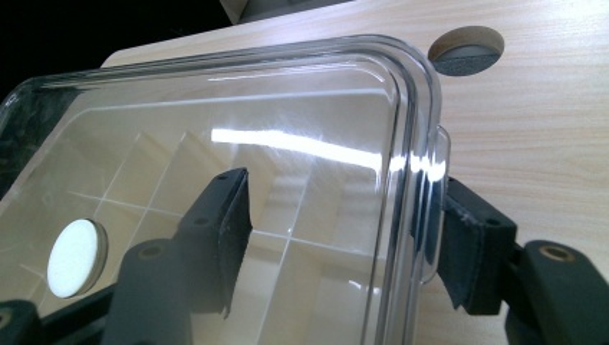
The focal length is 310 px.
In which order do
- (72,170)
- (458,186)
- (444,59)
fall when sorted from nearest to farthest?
1. (458,186)
2. (444,59)
3. (72,170)

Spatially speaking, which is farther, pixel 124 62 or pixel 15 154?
pixel 124 62

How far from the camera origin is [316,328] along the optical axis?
0.17m

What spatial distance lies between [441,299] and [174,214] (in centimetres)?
16.4

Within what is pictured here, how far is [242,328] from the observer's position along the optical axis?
193 millimetres

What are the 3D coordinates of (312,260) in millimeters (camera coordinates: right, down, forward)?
(5, 49, 173)

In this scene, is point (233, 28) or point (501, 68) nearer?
point (501, 68)

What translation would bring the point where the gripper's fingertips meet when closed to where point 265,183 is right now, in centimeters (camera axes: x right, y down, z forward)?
(-3.7, 0.2, 11.4)

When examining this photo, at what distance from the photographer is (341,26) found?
0.30m

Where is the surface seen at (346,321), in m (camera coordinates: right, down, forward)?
(0.023, 0.081, 0.170)

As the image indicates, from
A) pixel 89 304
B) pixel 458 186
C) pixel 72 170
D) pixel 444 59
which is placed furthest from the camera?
pixel 72 170

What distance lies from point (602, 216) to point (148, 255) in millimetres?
193

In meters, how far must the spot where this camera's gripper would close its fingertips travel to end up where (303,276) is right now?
0.07

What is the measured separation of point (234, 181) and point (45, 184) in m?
0.25

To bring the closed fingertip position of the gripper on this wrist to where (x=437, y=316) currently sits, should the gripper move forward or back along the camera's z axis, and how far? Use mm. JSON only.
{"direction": "forward", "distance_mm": 43}

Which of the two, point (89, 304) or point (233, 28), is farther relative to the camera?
point (233, 28)

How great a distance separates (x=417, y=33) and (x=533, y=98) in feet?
0.34

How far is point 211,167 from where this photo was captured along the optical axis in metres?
0.23

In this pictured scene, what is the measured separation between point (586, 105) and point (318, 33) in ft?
0.72

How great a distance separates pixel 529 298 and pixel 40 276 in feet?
1.01

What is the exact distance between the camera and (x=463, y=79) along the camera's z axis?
0.21 m

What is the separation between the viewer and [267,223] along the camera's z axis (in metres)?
0.22

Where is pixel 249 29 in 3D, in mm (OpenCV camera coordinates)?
(-65, -168, 368)

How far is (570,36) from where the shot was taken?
0.642 ft

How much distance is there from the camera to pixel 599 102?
17.1cm

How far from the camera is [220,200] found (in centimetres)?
8.1

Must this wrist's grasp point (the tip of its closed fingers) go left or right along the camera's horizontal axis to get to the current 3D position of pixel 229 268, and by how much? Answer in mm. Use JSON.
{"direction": "left", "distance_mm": 28}
